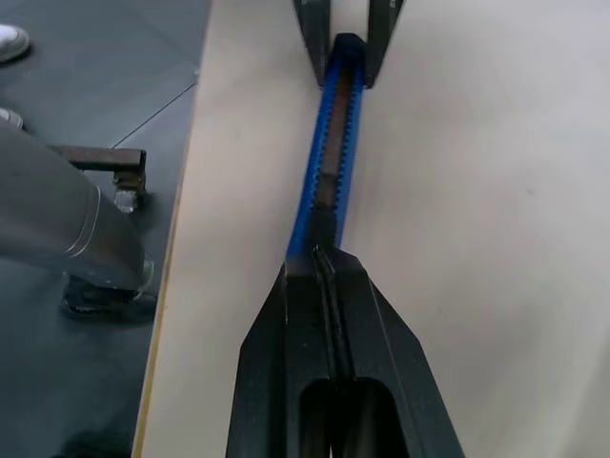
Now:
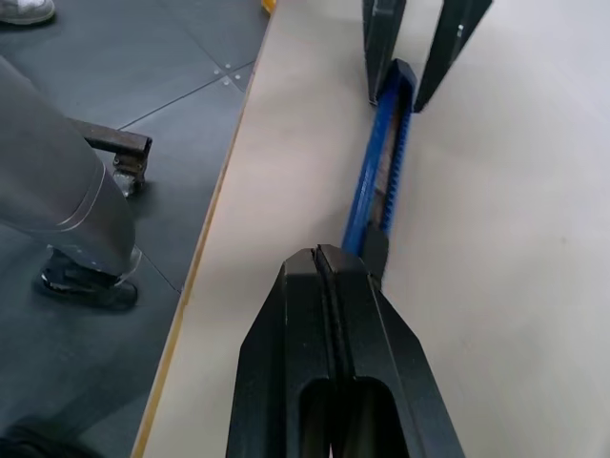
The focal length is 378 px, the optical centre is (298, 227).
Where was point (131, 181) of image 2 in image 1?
[133, 196]
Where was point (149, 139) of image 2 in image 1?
[143, 152]
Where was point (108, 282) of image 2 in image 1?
[126, 298]
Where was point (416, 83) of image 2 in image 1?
[365, 54]
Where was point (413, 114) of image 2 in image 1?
[365, 91]
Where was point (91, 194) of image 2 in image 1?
[90, 217]
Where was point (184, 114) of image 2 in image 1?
[173, 120]
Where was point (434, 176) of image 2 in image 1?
[392, 148]
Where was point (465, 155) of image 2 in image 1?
[423, 121]
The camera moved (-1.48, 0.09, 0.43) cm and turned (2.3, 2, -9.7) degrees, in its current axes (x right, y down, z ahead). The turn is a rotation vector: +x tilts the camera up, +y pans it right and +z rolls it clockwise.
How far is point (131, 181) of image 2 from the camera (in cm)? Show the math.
In image 1: (133, 196)
Lens distortion: small
Corrected for the turn = (133, 196) rotated by (-2.3, -2, 9.7) degrees = (124, 182)
Parallax in x = 124 − 131 = -7 px, too small to triangulate
Depth ≈ 75.7 cm
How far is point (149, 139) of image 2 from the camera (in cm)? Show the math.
In image 1: (143, 152)
Lens distortion: small
Corrected for the turn = (143, 152) rotated by (-2.3, -2, 9.7) degrees = (143, 140)
Parallax in x = 143 − 149 = -6 px, too small to triangulate
Depth ≈ 76.0 cm
